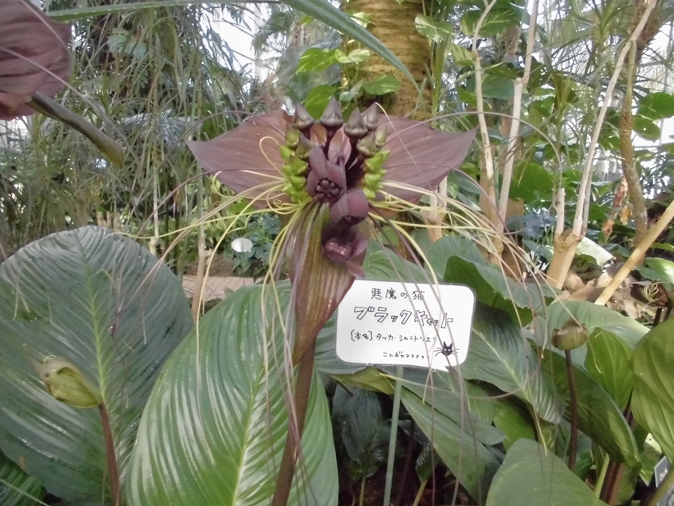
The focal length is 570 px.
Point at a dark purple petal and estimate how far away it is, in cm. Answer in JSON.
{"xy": [314, 278], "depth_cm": 35.2}
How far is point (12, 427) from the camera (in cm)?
55.8
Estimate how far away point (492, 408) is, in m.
0.695
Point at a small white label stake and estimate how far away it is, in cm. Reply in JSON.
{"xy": [404, 325], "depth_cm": 49.5}
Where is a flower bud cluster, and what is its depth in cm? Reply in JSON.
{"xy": [336, 170], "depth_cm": 33.5}
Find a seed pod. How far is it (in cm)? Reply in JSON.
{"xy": [67, 383], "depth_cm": 37.3}
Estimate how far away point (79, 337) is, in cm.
61.3
